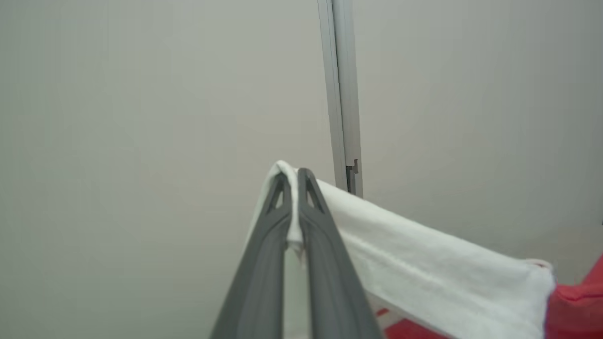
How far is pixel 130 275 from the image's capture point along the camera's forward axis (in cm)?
48.6

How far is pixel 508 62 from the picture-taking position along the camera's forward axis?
586 mm

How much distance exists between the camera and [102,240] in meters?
0.456

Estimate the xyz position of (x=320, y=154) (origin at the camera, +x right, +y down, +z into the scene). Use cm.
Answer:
(4.1, -3.2, 52.7)

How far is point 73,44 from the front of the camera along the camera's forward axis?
1.211ft

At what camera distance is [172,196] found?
46.9 cm

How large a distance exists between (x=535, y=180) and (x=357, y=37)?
0.704 meters

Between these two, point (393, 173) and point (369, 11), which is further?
point (393, 173)

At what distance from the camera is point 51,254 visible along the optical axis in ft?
1.437

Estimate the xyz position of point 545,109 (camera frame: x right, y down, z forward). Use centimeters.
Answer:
(68.4, -16.7, 65.8)

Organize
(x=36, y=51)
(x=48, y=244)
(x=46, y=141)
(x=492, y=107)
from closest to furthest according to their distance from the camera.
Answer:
1. (x=36, y=51)
2. (x=46, y=141)
3. (x=48, y=244)
4. (x=492, y=107)

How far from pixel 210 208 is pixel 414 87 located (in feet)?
1.664

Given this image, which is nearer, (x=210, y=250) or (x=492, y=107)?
(x=210, y=250)

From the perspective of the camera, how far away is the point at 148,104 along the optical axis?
41.9 centimetres

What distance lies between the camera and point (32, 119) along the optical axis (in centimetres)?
37.9

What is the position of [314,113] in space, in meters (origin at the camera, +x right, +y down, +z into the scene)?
(0.027, -0.114, 0.501)

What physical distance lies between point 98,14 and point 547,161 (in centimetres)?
113.9

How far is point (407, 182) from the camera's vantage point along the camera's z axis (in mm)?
601

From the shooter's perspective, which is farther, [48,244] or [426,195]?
[426,195]

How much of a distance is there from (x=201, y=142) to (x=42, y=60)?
0.274 metres

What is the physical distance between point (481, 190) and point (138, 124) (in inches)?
32.76

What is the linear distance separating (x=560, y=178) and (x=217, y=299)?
3.483 ft

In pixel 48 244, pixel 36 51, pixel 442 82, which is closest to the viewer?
pixel 36 51
